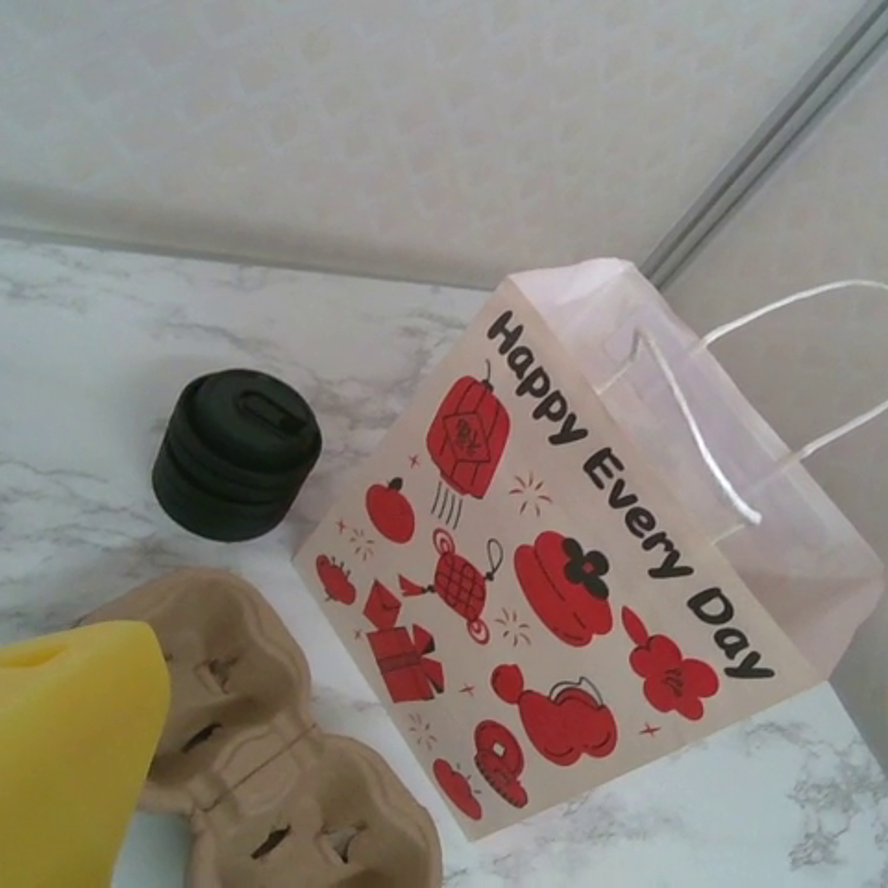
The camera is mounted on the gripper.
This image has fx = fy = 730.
The brown pulp cup carrier remains still. In the picture, must the black lid travel down or up to get to it?
down
To be horizontally centred in the wrist-camera photo, does the black lid need to move right or left?
right
Should the brown pulp cup carrier be moved right in order to line up with the stationary gripper? Yes or no?
yes
Does 500 millimeters of forward motion undershoot the black lid, in terms of where the gripper's fingertips end up? Yes or no?
no
